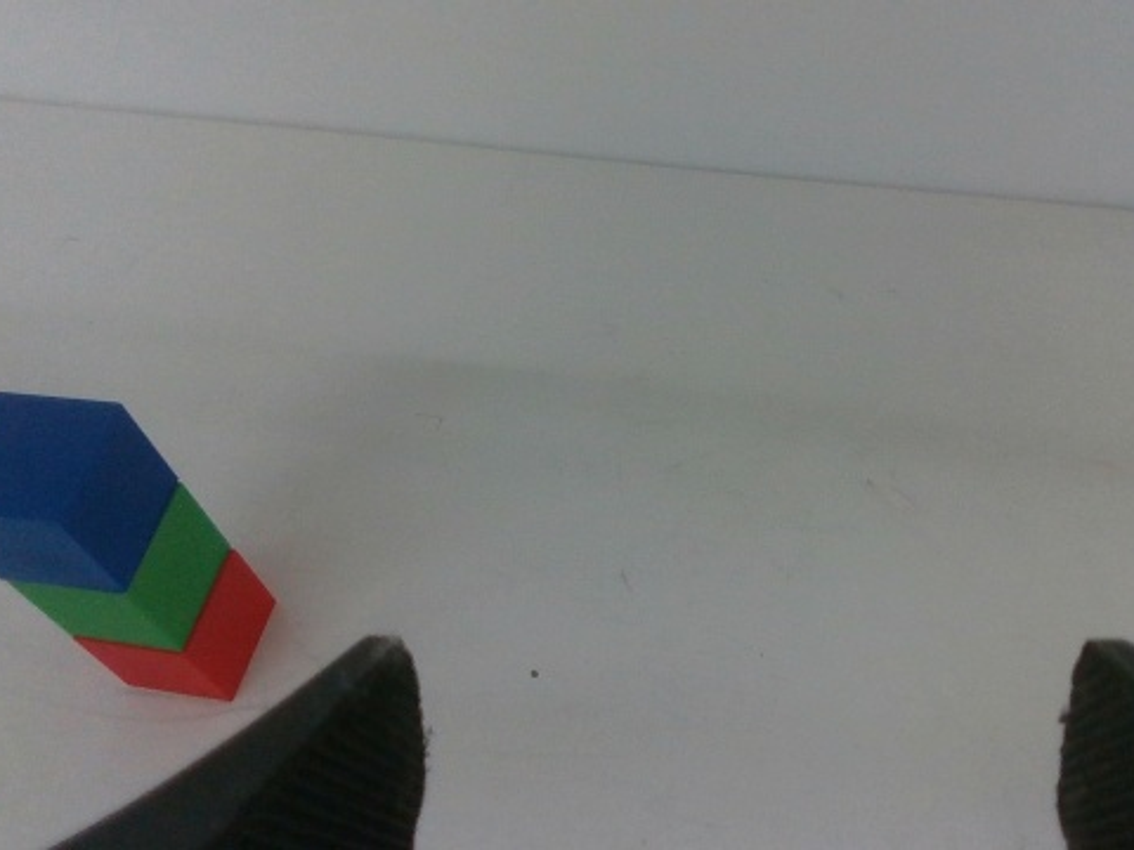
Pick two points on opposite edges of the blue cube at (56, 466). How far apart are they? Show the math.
Physical size ≈ 6.8 cm
Edges: (43, 581), (64, 400)
Size in the image = sqrt((64 - 43)^2 + (581 - 400)^2) = 182 px
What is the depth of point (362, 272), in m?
0.631
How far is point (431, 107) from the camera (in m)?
0.696
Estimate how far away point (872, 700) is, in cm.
47.4
